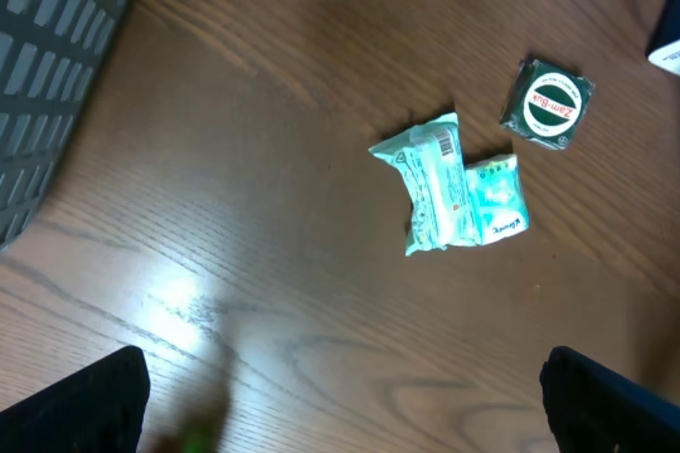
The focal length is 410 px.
The separation between the fingertips and the grey slotted basket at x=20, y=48 measures two hundred twenty-five millimetres.
